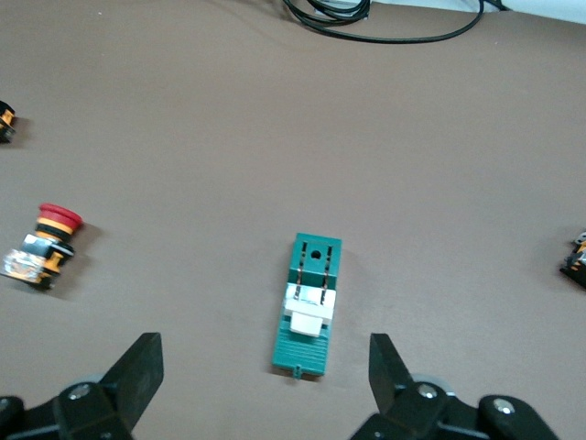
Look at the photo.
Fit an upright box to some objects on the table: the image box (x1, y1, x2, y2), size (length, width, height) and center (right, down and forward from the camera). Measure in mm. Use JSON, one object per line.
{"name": "teal terminal block", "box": [272, 233, 342, 379], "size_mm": [112, 42, 49], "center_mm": [14, 73, 302]}

